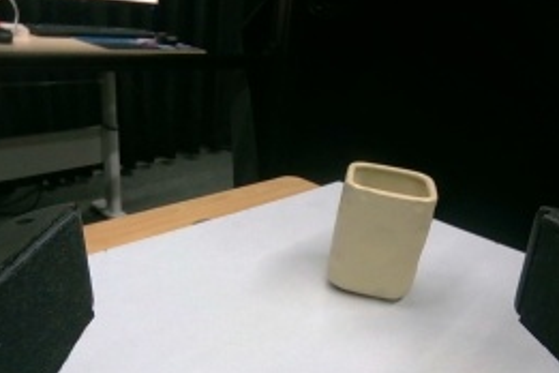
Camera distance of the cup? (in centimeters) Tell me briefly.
40.8cm, roughly.
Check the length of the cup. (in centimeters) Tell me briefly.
13.0cm or so.
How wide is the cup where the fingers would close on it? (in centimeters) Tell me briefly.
Probably around 7.8cm.
